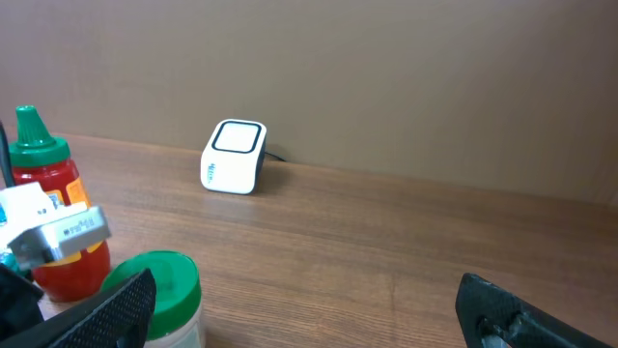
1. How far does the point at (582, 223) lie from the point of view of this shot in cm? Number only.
52.6
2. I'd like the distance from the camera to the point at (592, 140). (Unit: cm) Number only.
55.5
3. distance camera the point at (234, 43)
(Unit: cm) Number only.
56.0
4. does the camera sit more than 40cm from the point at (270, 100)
Yes
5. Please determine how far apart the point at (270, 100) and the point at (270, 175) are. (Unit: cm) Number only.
14.4
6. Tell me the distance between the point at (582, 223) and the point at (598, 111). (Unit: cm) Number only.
19.4
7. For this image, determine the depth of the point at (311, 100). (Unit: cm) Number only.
58.7
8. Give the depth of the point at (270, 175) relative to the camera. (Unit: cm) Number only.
58.1
